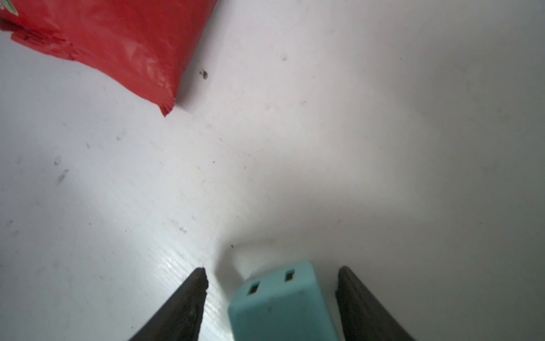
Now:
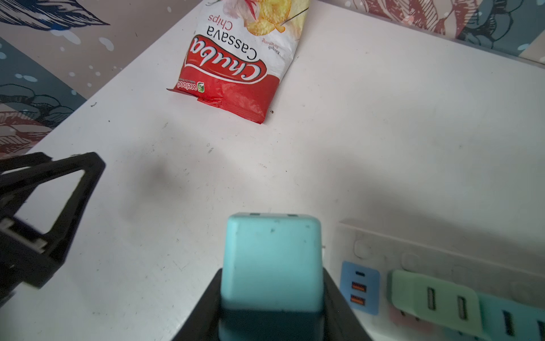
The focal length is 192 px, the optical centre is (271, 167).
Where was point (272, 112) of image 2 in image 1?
[203, 74]
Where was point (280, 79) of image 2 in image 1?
out of view
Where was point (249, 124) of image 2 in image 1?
[150, 110]
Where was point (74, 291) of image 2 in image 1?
out of view
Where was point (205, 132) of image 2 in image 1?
[51, 126]
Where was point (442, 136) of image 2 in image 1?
out of view
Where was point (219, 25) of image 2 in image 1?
out of view
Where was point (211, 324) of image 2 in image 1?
on the gripper
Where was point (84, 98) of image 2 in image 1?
out of view
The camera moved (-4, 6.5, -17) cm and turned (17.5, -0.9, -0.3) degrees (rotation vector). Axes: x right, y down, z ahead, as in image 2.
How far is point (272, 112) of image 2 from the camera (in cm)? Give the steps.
In image 1: (203, 74)
Lens distortion: small, but non-square pixels can throw off triangulation
Estimated depth: about 29.9 cm
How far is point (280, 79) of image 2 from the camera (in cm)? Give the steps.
In image 1: out of view, so can't triangulate
Estimated depth: about 30.6 cm
